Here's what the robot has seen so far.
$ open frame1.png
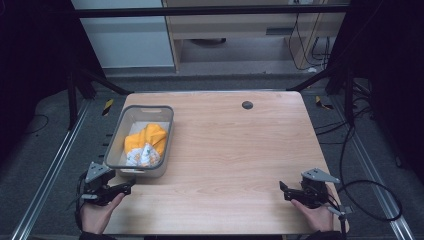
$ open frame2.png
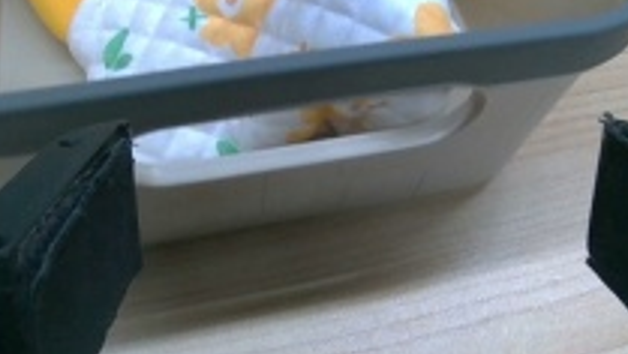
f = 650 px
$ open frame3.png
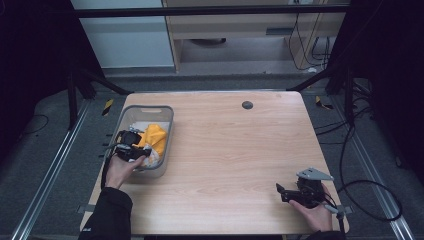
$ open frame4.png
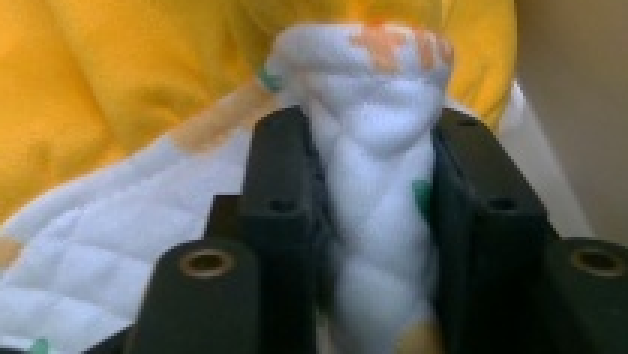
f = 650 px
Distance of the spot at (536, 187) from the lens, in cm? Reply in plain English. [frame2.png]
It's about 22.5 centimetres away.
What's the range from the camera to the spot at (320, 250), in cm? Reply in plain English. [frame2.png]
20.7 centimetres or so.
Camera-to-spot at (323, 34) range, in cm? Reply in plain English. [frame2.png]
The spot at (323, 34) sits about 16.3 centimetres away.
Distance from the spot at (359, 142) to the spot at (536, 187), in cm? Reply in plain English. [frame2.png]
Around 8.9 centimetres, point to point.
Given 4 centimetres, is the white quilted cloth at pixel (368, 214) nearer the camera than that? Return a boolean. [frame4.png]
False
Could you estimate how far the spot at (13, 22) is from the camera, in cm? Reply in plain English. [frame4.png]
13.5 centimetres or so.
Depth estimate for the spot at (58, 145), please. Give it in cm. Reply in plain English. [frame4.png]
Roughly 11.3 centimetres.
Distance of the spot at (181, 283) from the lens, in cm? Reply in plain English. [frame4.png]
Its depth is about 6.7 centimetres.
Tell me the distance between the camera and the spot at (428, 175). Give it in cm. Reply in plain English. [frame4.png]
Around 8.8 centimetres.
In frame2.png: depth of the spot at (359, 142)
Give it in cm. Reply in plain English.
16.4 centimetres.
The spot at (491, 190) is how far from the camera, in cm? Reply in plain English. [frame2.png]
The spot at (491, 190) sits about 22.3 centimetres away.
